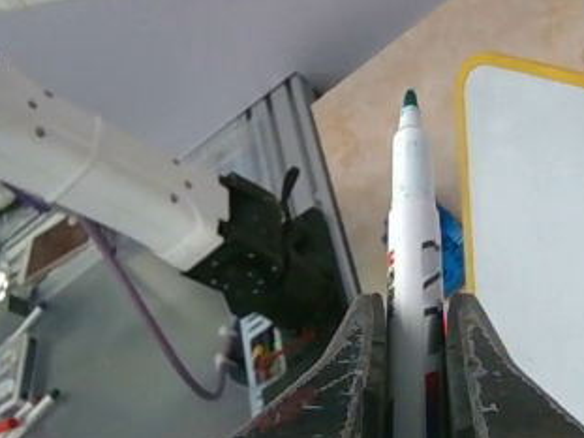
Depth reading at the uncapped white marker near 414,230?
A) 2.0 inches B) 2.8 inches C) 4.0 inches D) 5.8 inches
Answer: D
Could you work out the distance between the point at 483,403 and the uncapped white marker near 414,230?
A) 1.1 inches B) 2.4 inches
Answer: B
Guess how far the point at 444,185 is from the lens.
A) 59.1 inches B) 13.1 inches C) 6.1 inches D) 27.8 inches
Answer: D
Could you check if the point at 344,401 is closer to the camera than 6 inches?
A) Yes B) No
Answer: A
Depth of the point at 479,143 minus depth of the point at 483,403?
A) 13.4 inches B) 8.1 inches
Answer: A
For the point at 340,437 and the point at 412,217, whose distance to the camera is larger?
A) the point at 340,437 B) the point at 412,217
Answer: B
